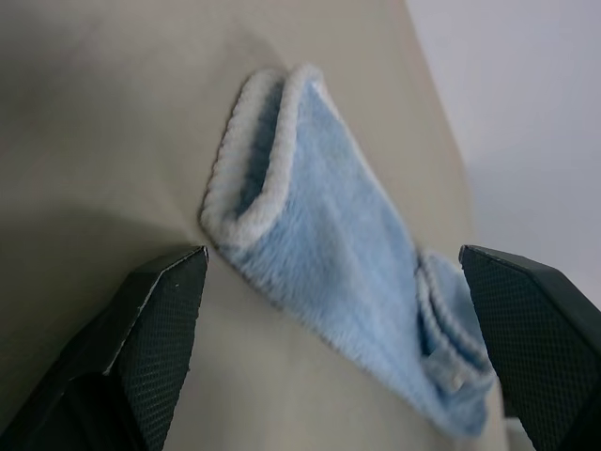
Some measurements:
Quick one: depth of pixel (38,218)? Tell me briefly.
About 0.069 m from the camera.
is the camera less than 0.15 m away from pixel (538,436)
yes
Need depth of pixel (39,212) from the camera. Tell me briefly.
0.069 m from the camera.
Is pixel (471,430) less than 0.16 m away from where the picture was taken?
no
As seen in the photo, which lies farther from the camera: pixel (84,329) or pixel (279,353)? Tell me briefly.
Pixel (279,353), by depth.
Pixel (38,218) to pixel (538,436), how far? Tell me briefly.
Roughly 0.103 m.
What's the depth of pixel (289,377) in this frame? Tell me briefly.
That's 0.126 m.
